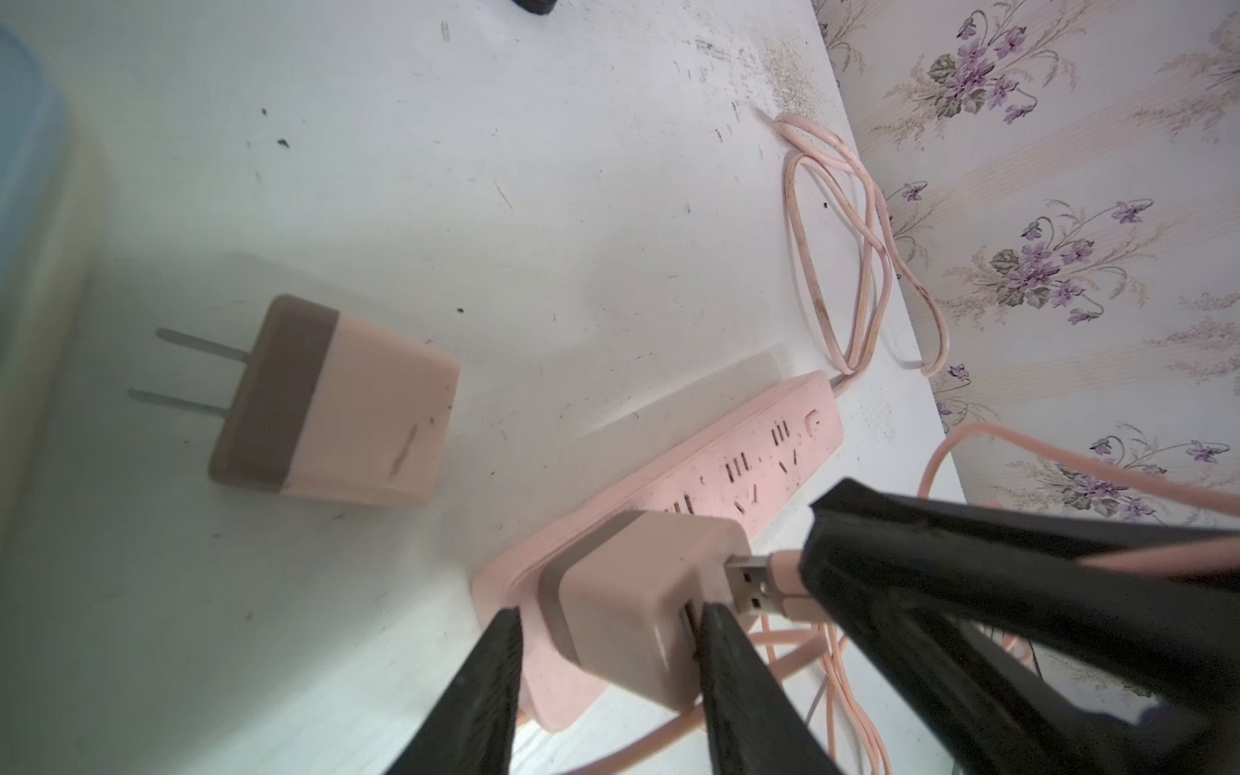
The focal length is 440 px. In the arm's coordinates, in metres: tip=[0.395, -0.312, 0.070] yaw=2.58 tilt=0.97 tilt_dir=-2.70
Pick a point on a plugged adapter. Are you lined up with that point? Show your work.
Plugged adapter: at (626, 590)
Spot straight below the gripper: (613, 628)
Offset right in the image ~ 0.000 m
Offset up in the image ~ 0.007 m
Image right, in the arm's axes = (cos(yaw), sin(yaw)) = (cos(2.58), sin(2.58)) = (-0.846, 0.533)
Image up, in the arm's axes = (-sin(yaw), cos(yaw)) = (-0.533, -0.846)
Move = offset right * image right + offset up * image up = 0.000 * (-0.846, 0.533) + 0.007 * (-0.533, -0.846) = (-0.004, -0.006) m
Goal = tip + move = (0.395, -0.312) + (-0.004, -0.006) = (0.391, -0.318) m
Distance to move = sqrt((-0.004)**2 + (-0.006)**2) = 0.007 m
Lined up (within 0.02 m)? 0.007 < 0.02, so yes
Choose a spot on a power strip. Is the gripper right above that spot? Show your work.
Power strip: at (738, 469)
Spot straight below the gripper: (613, 628)
Offset right in the image ~ 0.096 m
Offset up in the image ~ 0.041 m
Image right, in the arm's axes = (cos(yaw), sin(yaw)) = (cos(2.58), sin(2.58)) = (-0.846, 0.533)
Image up, in the arm's axes = (-sin(yaw), cos(yaw)) = (-0.533, -0.846)
Move = offset right * image right + offset up * image up = 0.096 * (-0.846, 0.533) + 0.041 * (-0.533, -0.846) = (-0.103, 0.016) m
Goal = tip + move = (0.395, -0.312) + (-0.103, 0.016) = (0.292, -0.296) m
Distance to move = sqrt((-0.103)**2 + 0.016**2) = 0.104 m
Lined up (within 0.02 m)? 0.104 >= 0.02, so no
